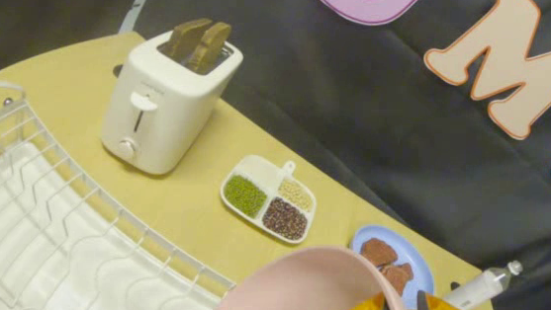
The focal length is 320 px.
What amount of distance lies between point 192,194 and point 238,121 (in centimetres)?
25.8

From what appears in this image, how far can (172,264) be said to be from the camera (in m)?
0.369

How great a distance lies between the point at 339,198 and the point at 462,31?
524 mm

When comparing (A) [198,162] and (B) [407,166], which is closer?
(A) [198,162]

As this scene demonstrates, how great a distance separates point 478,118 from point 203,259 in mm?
686

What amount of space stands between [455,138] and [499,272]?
401 millimetres

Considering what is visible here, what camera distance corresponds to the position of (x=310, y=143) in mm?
848

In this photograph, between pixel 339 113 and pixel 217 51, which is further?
pixel 339 113

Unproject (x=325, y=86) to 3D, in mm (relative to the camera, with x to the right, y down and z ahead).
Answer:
(115, -192, 775)

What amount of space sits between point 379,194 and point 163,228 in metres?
0.595

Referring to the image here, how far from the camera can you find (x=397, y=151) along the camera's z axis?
771 mm

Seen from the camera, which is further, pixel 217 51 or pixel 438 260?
pixel 438 260

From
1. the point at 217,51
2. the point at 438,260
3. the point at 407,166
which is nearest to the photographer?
the point at 217,51

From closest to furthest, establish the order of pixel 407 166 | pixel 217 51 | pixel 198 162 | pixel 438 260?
pixel 217 51 → pixel 198 162 → pixel 438 260 → pixel 407 166

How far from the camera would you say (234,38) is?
0.805 m

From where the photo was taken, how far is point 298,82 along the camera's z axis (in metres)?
0.794

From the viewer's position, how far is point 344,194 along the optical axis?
0.694 meters

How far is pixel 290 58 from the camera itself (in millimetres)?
778

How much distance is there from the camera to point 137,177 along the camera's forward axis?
1.553 feet

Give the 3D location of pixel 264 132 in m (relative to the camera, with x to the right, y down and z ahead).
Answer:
(-0.026, -0.055, 0.719)

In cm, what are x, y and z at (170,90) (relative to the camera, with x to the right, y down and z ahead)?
(-13.9, -9.0, 39.1)

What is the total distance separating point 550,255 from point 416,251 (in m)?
0.536

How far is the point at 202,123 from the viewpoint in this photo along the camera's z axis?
558 mm
